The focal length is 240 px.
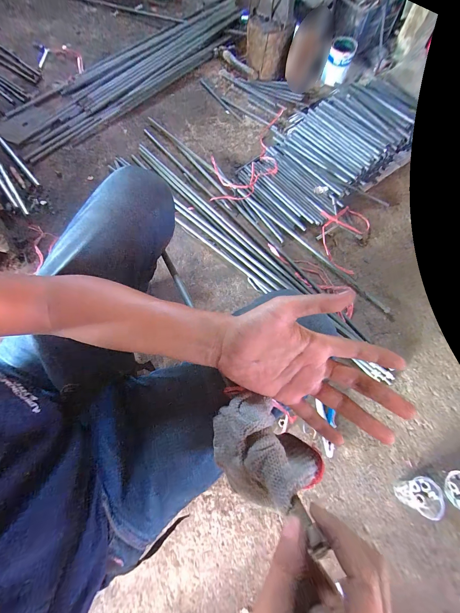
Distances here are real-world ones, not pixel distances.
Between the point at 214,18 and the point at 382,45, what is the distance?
790mm

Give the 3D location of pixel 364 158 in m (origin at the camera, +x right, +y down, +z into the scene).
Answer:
(0.481, -0.529, 0.870)

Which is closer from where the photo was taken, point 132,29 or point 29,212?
point 29,212

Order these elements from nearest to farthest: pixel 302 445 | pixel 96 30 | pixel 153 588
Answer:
pixel 302 445, pixel 153 588, pixel 96 30

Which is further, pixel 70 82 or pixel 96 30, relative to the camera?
pixel 96 30

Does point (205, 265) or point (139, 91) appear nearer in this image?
point (205, 265)

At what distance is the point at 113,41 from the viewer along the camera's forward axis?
1290 millimetres

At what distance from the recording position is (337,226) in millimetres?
841

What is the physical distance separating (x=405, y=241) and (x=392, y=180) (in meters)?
0.283

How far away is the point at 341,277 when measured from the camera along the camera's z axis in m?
0.802

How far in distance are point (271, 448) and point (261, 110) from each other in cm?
129.8

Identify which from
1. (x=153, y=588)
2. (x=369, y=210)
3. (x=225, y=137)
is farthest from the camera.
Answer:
(x=225, y=137)

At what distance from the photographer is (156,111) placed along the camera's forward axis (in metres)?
1.094

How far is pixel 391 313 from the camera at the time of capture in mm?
743

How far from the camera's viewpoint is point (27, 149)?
3.313ft

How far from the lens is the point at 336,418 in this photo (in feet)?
2.176

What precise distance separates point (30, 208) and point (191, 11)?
1226 mm

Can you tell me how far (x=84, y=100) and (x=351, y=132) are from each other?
1.129 meters

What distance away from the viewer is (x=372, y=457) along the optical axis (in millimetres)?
635

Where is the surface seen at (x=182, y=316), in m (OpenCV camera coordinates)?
(-0.051, 0.011, 0.259)

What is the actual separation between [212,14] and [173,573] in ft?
6.547

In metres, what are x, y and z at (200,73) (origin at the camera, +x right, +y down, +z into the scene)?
(-0.138, -1.075, 1.121)

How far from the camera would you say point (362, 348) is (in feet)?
0.752
